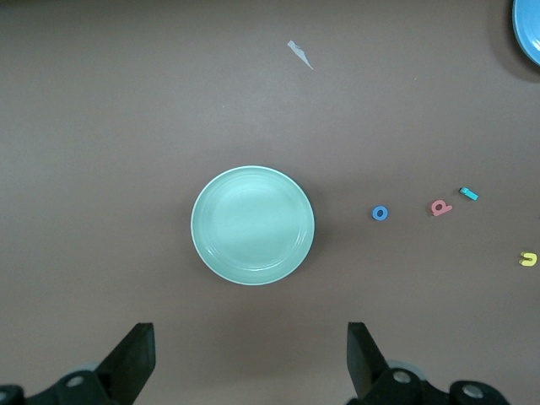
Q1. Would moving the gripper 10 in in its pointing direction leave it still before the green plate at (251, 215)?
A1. yes

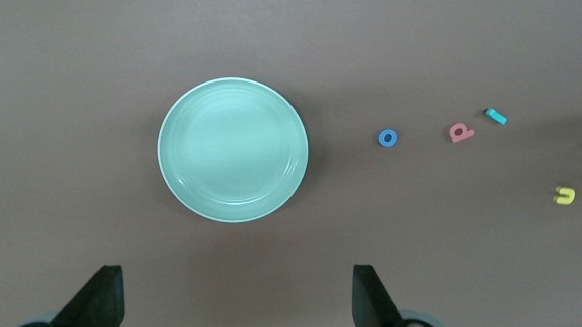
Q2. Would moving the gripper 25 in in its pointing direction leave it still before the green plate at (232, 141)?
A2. no

